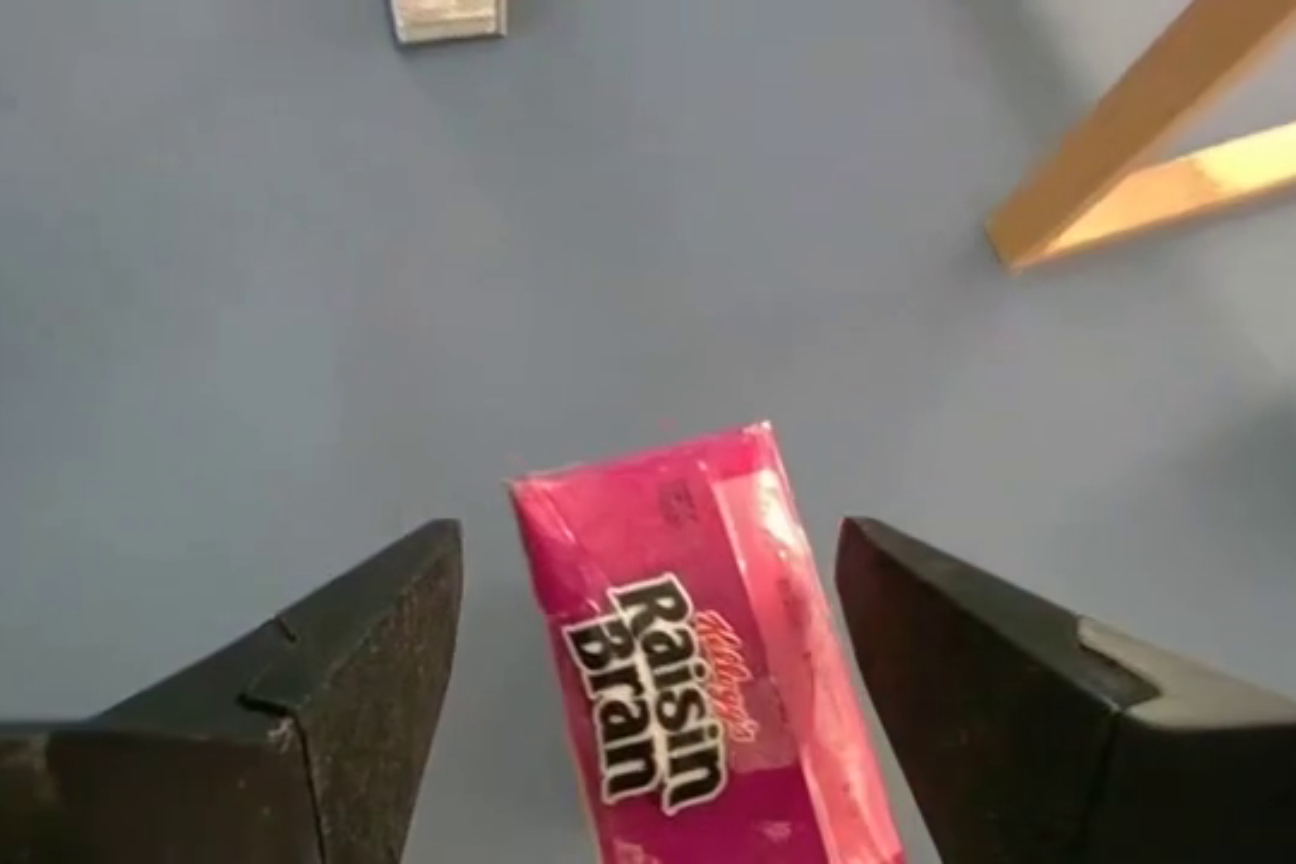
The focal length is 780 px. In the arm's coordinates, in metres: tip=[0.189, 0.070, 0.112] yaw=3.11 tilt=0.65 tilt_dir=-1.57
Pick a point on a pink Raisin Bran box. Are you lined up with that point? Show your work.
Pink Raisin Bran box: at (709, 634)
Where the gripper would land if it went straight down: (659, 563)
Error right in the image ~ 0.007 m
Error up in the image ~ -0.011 m
Image right, in the arm's axes = (cos(yaw), sin(yaw)) = (cos(3.11), sin(3.11)) = (-1.000, 0.032)
Image up, in the arm's axes = (-sin(yaw), cos(yaw)) = (-0.032, -1.000)
Move = error right * image right + error up * image up = 0.007 * (-1.000, 0.032) + (-0.011) * (-0.032, -1.000) = (-0.007, 0.011) m
Target = tip + move = (0.189, 0.070) + (-0.007, 0.011) = (0.182, 0.081) m
Distance to move = sqrt((-0.007)**2 + 0.011**2) = 0.013 m
Lined up (within 0.02 m)? 0.013 < 0.02, so yes
